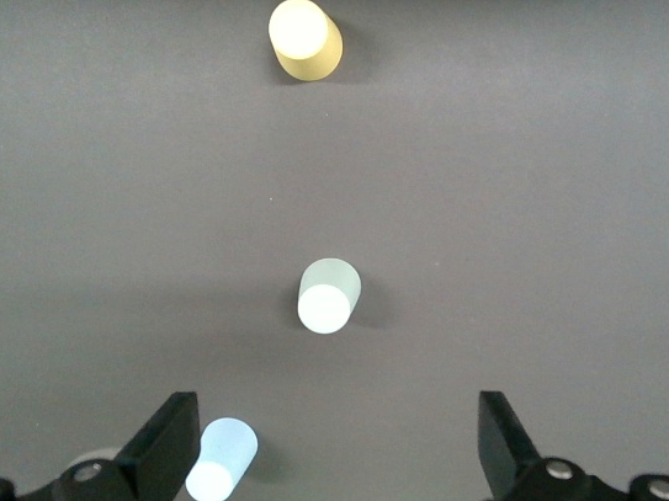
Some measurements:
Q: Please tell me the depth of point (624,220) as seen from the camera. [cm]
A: 55.0cm
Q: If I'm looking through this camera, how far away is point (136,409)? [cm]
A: 65.5cm
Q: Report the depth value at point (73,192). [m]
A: 0.597m
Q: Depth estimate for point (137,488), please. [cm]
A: 11.7cm
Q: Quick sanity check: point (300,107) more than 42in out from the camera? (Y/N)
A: N
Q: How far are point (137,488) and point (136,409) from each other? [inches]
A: 23.7in
